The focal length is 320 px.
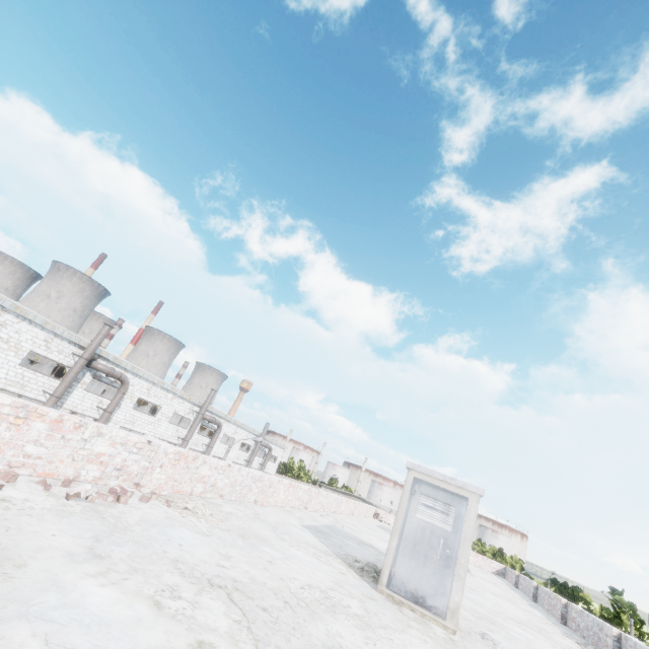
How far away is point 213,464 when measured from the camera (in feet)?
24.4

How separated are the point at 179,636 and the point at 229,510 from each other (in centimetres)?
516

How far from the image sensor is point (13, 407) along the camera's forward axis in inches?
154

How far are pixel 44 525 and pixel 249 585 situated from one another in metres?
2.27

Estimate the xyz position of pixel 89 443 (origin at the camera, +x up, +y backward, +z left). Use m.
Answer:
(-1.77, -4.81, 3.48)

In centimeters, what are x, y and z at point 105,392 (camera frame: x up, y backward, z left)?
(-920, -4359, 2936)

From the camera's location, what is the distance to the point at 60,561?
8.89ft

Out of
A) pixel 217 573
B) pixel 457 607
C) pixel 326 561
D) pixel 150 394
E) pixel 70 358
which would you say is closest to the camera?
pixel 217 573

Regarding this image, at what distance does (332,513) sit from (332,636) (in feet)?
45.7

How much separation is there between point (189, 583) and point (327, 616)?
180 centimetres

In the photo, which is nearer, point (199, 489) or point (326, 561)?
point (326, 561)

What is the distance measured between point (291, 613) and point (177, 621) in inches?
60.2

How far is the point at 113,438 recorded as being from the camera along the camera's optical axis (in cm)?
513

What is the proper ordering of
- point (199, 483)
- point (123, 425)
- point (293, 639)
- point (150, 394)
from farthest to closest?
point (150, 394) > point (123, 425) > point (199, 483) > point (293, 639)

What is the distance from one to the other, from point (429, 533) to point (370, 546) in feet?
19.9

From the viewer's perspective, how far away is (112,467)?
5211 millimetres

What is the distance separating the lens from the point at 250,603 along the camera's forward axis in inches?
134

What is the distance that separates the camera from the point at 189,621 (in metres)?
2.67

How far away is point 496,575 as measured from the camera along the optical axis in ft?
75.8

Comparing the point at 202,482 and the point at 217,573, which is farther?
the point at 202,482

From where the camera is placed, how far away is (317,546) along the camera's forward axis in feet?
24.6

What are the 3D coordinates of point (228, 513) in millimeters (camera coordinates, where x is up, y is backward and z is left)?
(-3995, -6855, 2025)

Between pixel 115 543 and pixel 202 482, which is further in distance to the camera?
pixel 202 482
